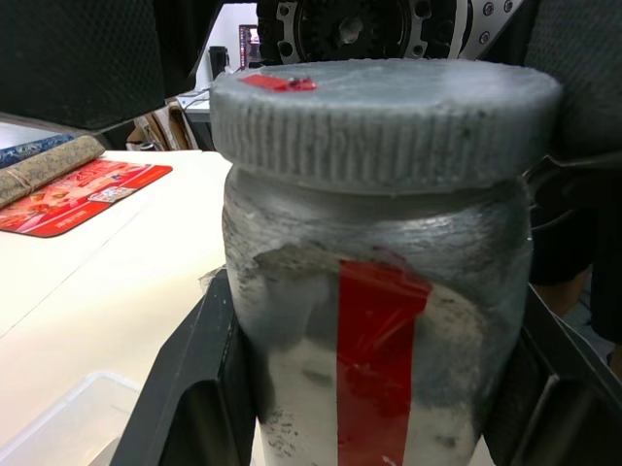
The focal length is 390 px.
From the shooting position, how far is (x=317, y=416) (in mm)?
66

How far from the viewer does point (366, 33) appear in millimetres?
101

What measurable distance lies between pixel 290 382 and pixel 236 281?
20 mm

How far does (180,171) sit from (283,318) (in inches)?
24.76

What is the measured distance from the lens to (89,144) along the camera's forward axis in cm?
69.6

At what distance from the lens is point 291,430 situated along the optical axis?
0.07m

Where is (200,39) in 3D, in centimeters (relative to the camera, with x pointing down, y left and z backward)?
(-4.5, 2.5, -8.8)

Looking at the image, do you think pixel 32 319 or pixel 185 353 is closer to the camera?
pixel 185 353

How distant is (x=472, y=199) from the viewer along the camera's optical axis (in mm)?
53

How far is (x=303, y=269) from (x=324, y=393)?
2.2 cm

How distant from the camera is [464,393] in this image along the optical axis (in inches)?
2.39

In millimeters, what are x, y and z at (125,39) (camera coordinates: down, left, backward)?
(-32, 31, -63)

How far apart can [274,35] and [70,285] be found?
1.180ft

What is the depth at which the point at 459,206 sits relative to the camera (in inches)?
2.09

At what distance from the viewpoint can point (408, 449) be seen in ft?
0.21

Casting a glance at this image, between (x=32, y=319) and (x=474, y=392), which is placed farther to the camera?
(x=32, y=319)

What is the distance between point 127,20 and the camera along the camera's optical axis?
0.06m

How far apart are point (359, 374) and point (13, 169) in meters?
0.70

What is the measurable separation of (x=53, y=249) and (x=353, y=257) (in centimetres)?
47.4

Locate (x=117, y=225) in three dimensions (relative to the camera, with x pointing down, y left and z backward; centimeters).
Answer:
(-1.0, 24.1, -47.5)
